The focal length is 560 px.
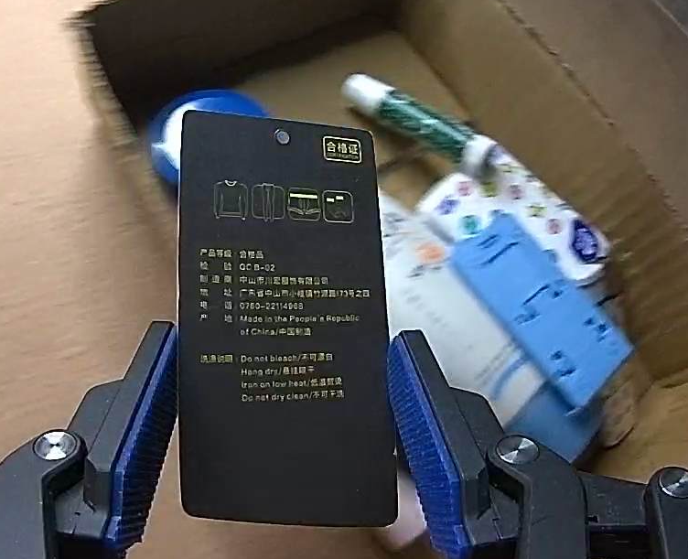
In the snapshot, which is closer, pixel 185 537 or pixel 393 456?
pixel 393 456

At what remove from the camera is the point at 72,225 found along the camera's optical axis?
8.25 inches

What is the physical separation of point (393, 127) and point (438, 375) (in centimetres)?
15.2

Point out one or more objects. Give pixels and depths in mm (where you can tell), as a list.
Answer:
- black garment tag [284,327]: 122 mm
- cardboard box [577,80]

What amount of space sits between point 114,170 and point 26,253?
0.172 feet

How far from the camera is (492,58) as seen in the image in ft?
0.788

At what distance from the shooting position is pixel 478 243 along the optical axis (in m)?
0.206

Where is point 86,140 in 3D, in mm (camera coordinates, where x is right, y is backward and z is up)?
(-112, -221, 59)

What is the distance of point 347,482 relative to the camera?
120 mm

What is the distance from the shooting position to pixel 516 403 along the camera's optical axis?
0.189 meters

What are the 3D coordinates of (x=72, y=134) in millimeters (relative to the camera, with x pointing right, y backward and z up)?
(-119, -221, 62)

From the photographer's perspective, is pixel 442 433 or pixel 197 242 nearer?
pixel 442 433

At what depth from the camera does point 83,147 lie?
22.0 centimetres

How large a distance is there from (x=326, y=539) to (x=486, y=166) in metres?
0.160

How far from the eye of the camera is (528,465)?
0.271ft

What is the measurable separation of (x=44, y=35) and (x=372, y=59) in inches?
6.60

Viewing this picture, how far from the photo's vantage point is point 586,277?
0.205 metres

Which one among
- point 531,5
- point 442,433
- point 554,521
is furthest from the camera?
point 531,5
